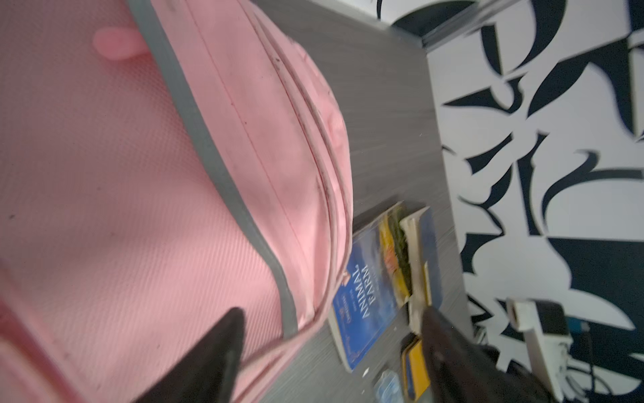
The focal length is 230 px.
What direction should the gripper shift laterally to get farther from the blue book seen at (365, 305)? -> left
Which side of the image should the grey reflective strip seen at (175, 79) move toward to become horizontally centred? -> right
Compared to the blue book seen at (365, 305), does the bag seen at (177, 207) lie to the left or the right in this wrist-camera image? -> left
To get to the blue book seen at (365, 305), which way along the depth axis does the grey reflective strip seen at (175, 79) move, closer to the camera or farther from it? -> farther
